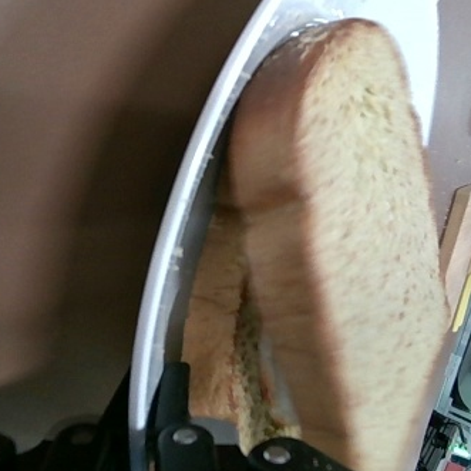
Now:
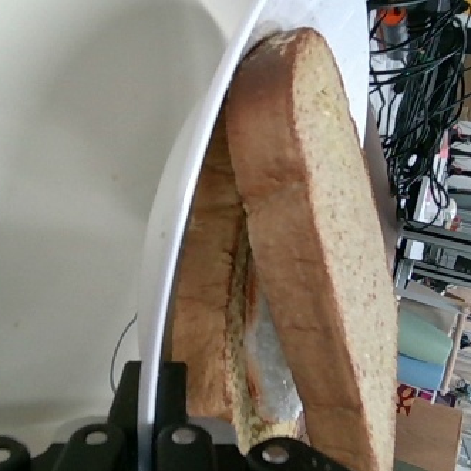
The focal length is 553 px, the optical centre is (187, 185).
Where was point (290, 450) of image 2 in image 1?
on the gripper
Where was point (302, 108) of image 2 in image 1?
moved
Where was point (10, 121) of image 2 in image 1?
out of view
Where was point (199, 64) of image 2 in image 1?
out of view
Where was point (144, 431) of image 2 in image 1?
on the gripper
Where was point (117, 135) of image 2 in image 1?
out of view
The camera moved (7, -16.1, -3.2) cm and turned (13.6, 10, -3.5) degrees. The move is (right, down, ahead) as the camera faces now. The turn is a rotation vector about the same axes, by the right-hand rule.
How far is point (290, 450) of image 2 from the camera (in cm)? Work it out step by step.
Match in image 1: it moves with the camera, so can't triangulate
Depth ~ 10.9 cm
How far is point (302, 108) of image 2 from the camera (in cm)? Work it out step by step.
Match in image 1: it moved, so can't triangulate
Depth ~ 14.3 cm
